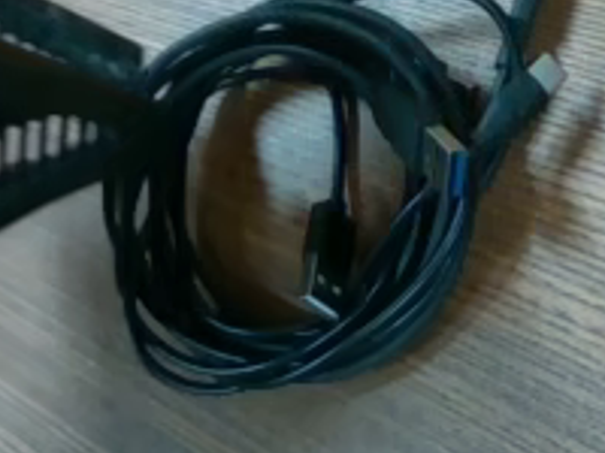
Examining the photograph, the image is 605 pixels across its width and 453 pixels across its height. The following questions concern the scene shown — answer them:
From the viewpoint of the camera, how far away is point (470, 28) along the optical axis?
26.0 centimetres

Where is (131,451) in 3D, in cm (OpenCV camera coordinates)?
(-4.7, 6.4, 28.9)

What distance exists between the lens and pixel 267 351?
255mm

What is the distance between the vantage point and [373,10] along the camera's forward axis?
280mm

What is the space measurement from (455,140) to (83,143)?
0.307ft

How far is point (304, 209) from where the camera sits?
276mm

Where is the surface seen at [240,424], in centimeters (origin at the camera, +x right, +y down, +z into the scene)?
(-1.5, 5.3, 26.9)

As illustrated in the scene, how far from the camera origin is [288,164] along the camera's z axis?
0.283 m

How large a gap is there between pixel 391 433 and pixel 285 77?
10.8cm

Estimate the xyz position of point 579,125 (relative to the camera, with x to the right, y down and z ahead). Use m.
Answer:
(0.069, -0.025, 0.235)

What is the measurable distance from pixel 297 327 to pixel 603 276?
79 millimetres

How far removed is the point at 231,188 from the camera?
0.963ft

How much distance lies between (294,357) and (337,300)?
0.69 inches

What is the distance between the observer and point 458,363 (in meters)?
0.237

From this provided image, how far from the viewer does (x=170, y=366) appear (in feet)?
0.922

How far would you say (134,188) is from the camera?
0.285m
